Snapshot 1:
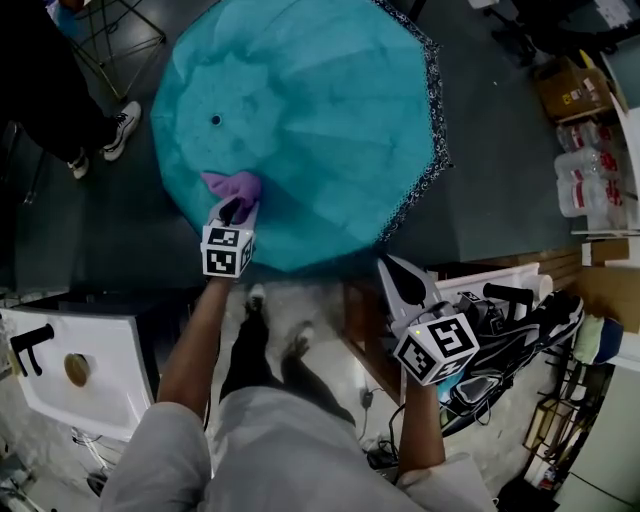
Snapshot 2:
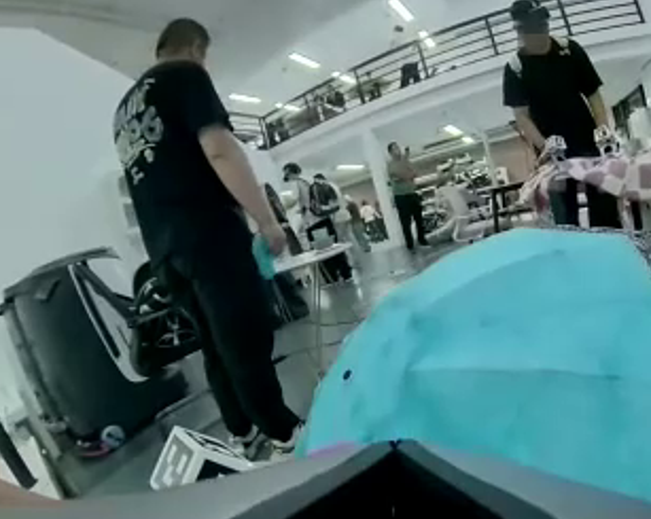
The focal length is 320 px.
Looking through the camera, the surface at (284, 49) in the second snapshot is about 704.9 centimetres away.
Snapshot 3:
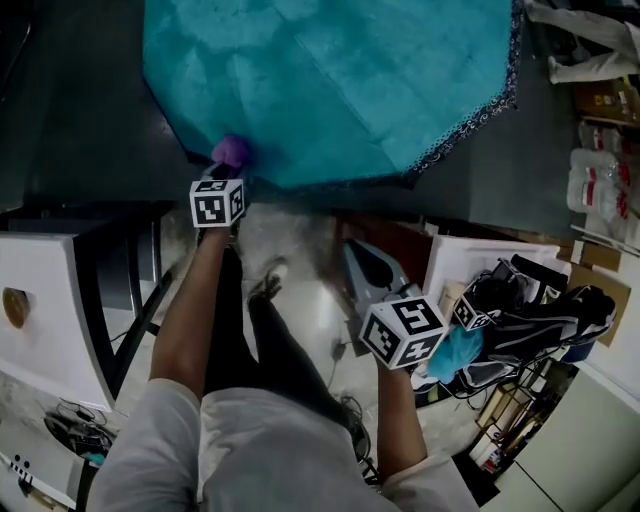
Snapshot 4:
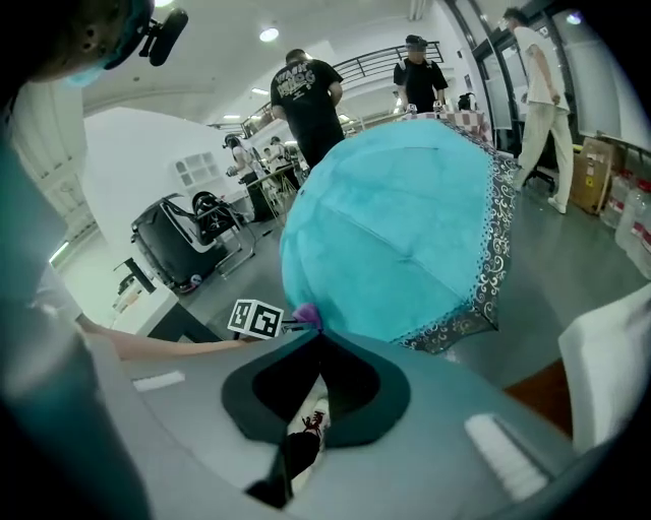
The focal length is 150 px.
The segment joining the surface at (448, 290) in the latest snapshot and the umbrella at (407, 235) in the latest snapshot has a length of 11.4 centimetres.
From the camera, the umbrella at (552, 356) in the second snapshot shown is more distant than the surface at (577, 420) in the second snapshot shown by 5.3 centimetres.
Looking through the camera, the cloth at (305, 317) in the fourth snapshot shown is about 37.8 centimetres away.
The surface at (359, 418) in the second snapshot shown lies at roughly 43.7 centimetres from the camera.
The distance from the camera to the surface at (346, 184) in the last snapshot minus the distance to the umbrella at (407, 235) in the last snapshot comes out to 9.2 centimetres.
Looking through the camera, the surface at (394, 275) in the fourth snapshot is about 25.2 centimetres away.
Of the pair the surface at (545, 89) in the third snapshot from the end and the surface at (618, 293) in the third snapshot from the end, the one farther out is the surface at (545, 89) in the third snapshot from the end.
